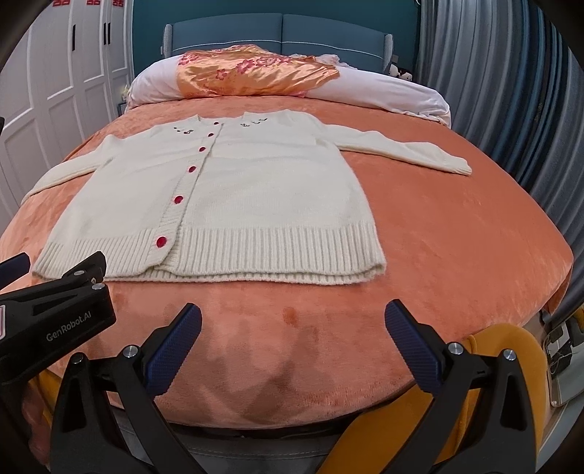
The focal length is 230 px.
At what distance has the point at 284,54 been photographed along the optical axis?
133.6cm

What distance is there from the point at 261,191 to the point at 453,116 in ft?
5.915

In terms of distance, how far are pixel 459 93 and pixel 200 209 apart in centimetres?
190.6

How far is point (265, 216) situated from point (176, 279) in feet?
0.384

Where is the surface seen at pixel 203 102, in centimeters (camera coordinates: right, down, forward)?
(-35.6, -55.0, 74.9)

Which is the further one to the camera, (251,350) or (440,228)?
(440,228)

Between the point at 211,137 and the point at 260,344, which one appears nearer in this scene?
the point at 260,344

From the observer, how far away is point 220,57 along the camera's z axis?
0.743 meters

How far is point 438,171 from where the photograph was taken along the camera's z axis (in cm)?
42.1

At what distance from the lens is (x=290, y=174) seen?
0.314 meters

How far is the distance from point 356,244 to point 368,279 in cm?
3.6

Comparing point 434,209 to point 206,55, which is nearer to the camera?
point 434,209

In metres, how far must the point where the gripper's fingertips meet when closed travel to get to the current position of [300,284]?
0.075

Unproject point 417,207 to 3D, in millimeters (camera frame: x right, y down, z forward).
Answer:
(194, -46, 307)

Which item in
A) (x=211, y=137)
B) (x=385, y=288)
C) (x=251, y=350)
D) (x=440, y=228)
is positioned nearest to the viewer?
(x=251, y=350)

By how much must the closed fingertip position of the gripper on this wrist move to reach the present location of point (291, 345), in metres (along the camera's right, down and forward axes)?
(-0.001, 0.048, 0.034)

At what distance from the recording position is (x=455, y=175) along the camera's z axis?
16.84 inches

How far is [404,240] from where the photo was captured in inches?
10.01

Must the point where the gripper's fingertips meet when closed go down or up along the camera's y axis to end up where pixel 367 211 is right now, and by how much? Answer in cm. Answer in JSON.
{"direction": "up", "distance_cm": 6.7}

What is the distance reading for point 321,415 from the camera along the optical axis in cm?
13.1

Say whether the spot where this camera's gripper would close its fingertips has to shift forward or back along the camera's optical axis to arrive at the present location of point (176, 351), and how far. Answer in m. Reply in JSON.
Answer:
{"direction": "back", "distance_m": 0.051}

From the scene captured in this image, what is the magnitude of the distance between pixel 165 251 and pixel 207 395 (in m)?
0.136

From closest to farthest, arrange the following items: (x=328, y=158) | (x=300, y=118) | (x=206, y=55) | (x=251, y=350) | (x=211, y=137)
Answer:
1. (x=251, y=350)
2. (x=328, y=158)
3. (x=211, y=137)
4. (x=300, y=118)
5. (x=206, y=55)

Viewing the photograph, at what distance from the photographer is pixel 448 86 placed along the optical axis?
1128 millimetres

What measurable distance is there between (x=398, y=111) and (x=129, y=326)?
1209mm

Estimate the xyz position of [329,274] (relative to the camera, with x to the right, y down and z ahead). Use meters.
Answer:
(0.034, 0.033, 0.202)

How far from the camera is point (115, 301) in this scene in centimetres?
16.6
